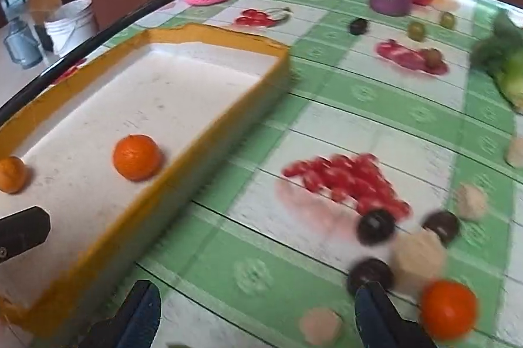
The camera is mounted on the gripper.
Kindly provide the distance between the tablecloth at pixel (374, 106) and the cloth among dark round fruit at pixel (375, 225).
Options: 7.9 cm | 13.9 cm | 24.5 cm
13.9 cm
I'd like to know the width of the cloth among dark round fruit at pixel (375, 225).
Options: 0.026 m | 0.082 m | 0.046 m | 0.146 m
0.026 m
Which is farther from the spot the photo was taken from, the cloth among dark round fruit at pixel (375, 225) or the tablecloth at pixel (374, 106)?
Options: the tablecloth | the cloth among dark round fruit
the tablecloth
